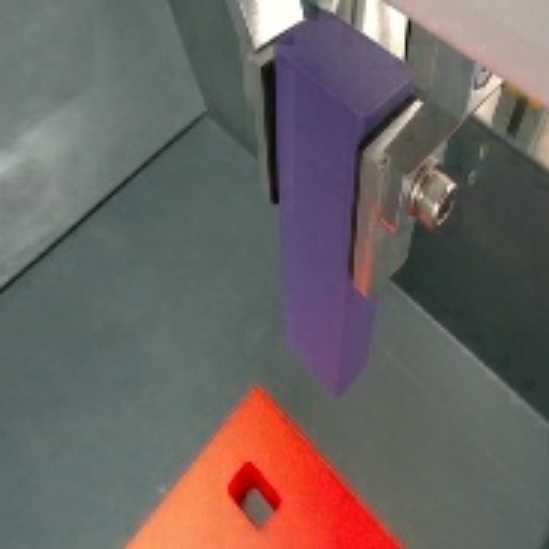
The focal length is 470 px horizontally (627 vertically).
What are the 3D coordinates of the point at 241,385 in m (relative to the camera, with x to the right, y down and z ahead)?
(-0.030, 0.077, 0.432)

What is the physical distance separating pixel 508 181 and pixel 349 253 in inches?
10.44

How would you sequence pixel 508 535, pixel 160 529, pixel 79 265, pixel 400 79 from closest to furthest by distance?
pixel 400 79 → pixel 160 529 → pixel 508 535 → pixel 79 265

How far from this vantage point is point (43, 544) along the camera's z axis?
1.236 ft

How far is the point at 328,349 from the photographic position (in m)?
0.188

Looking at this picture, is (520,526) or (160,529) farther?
(520,526)

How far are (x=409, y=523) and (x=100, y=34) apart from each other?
488 mm

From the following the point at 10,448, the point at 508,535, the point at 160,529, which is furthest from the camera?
the point at 10,448

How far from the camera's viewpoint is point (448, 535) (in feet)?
1.193

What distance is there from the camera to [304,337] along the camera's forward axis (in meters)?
0.200

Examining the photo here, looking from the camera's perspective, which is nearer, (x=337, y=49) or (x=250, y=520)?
(x=337, y=49)

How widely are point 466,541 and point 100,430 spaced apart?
1.048 feet

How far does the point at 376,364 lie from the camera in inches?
17.12

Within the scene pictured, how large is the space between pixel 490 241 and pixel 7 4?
494 millimetres

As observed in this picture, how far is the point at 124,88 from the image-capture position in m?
0.545

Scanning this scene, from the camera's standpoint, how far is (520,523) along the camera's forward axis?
36.4 cm

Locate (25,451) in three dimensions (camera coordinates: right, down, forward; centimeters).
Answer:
(-21.4, 11.5, 41.2)

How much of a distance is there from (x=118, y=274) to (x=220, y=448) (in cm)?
20.7

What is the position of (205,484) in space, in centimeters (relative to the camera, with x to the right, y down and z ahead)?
(-5.0, 11.6, 34.3)

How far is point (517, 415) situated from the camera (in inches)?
15.97

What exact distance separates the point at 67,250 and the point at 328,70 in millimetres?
441

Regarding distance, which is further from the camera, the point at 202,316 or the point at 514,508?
the point at 202,316

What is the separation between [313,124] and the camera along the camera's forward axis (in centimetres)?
13.9
